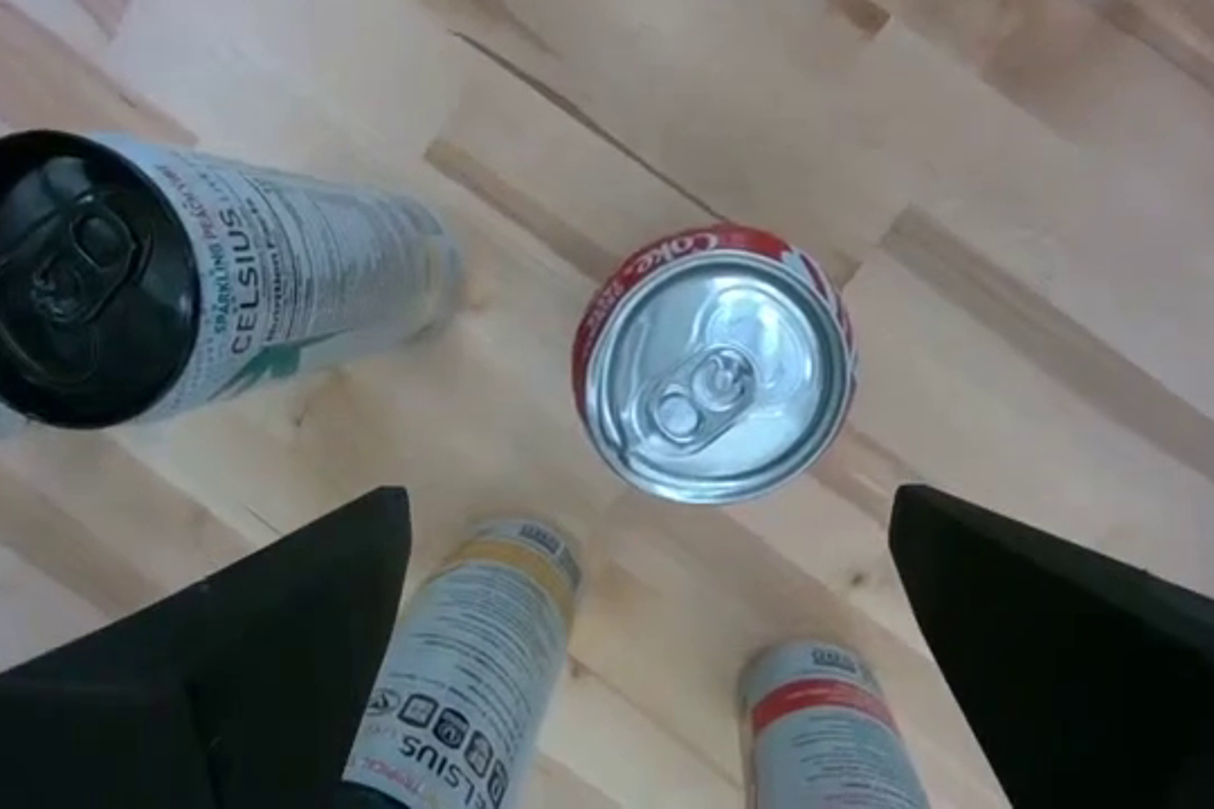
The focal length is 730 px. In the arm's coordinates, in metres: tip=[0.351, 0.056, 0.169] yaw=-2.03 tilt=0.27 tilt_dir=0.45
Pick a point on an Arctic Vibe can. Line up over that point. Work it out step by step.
Arctic Vibe can: at (823, 753)
Going straight down, the gripper lands at: (696, 445)
Gap right in the picture ≈ 0.037 m
Gap up in the picture ≈ -0.111 m
Picture right, in the arm's axes = (cos(yaw), sin(yaw)) = (cos(-2.03), sin(-2.03)) = (-0.443, -0.896)
Picture up, in the arm's axes = (-sin(yaw), cos(yaw)) = (0.896, -0.443)
Move = gap right × picture right + gap up × picture up = 0.037 × (-0.443, -0.896) + (-0.111) × (0.896, -0.443) = (-0.116, 0.016) m
Target = tip + move = (0.351, 0.056) + (-0.116, 0.016) = (0.235, 0.072) m
Length of the move = √((-0.116)² + 0.016²) = 0.117 m
Already lined up (within 0.02 m)? 0.117 ≥ 0.02, so no
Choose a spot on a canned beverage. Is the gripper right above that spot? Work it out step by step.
Canned beverage: at (716, 358)
Going straight down, the gripper lands at: (696, 445)
Gap right in the picture ≈ 0.003 m
Gap up in the picture ≈ 0.018 m
Picture right, in the arm's axes = (cos(yaw), sin(yaw)) = (cos(-2.03), sin(-2.03)) = (-0.443, -0.896)
Picture up, in the arm's axes = (-sin(yaw), cos(yaw)) = (0.896, -0.443)
Move = gap right × picture right + gap up × picture up = 0.003 × (-0.443, -0.896) + 0.018 × (0.896, -0.443) = (0.015, -0.011) m
Target = tip + move = (0.351, 0.056) + (0.015, -0.011) = (0.366, 0.045) m
Length of the move = √(0.015² + (-0.011)²) = 0.019 m
Lined up (within 0.02 m)? 0.019 < 0.02, so yes
